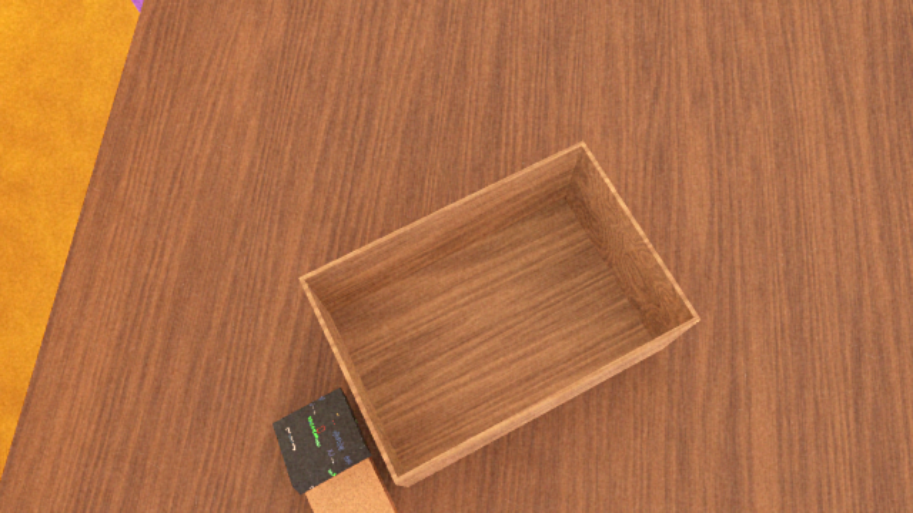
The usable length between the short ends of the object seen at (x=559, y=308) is 26.7 cm.
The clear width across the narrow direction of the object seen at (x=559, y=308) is 17.7 cm.
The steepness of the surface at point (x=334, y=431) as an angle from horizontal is 27 degrees.
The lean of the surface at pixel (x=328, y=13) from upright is 90 degrees.
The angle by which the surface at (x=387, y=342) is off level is 0 degrees.
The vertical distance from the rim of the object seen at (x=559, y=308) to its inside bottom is 11.6 cm.
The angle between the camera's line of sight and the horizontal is 71 degrees.
